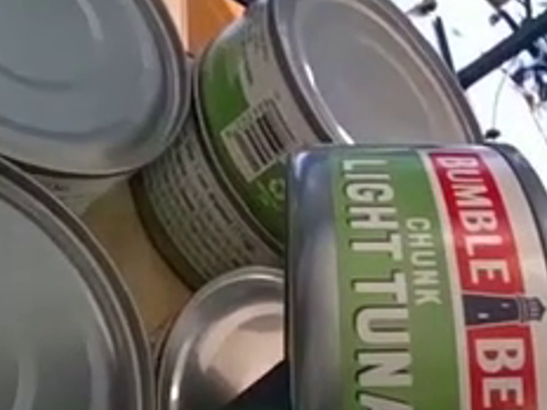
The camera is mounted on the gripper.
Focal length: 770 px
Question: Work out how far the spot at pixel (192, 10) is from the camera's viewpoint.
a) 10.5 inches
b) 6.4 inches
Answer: a

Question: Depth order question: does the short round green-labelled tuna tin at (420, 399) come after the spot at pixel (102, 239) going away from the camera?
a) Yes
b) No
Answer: b

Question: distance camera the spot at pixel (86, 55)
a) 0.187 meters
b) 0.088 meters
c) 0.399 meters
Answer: a

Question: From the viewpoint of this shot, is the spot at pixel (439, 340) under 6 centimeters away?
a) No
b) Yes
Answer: a

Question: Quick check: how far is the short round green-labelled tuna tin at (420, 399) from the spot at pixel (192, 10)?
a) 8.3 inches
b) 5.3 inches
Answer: a

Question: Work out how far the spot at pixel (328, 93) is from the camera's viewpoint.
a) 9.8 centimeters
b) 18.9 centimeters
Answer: b

